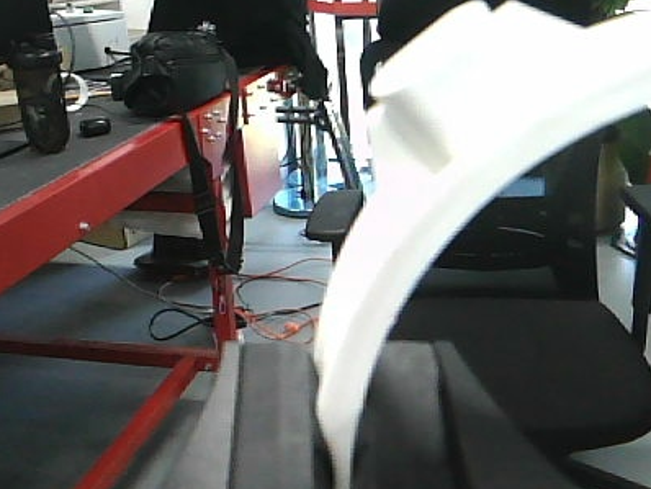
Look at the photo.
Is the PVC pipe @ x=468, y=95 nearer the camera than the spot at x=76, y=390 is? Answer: yes
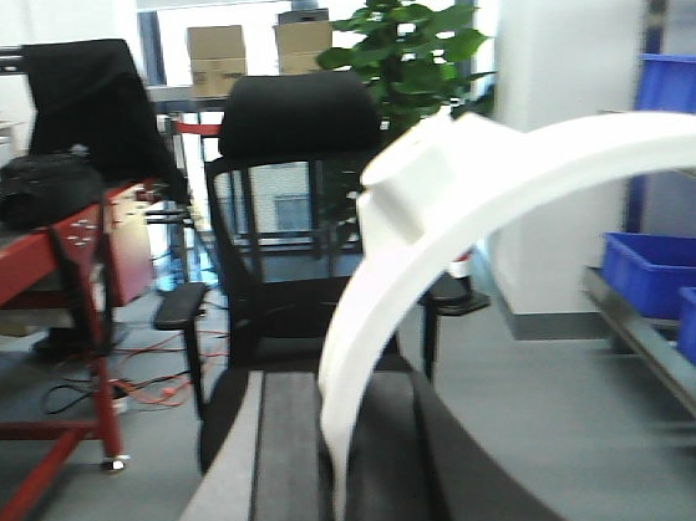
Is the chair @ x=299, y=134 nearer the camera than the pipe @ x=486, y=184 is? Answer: no
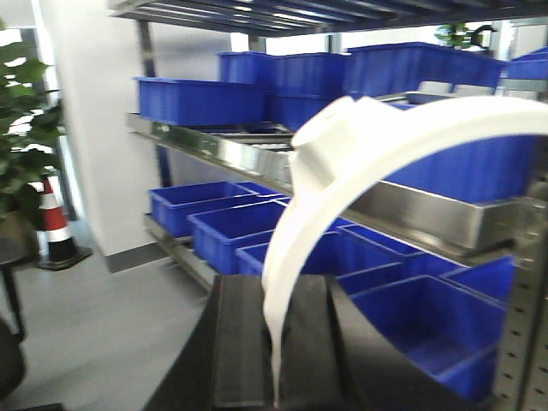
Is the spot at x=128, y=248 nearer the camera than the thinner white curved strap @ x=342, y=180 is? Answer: no
